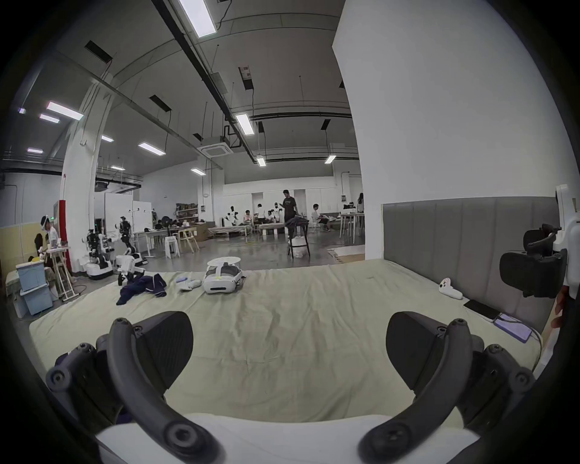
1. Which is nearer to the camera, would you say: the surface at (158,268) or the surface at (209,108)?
The surface at (158,268)
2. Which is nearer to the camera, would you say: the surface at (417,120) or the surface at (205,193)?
The surface at (417,120)
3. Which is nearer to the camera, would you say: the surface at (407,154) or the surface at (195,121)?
The surface at (407,154)
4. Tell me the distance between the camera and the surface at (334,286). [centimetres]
About 75 centimetres
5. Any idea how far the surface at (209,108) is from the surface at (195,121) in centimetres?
About 91 centimetres
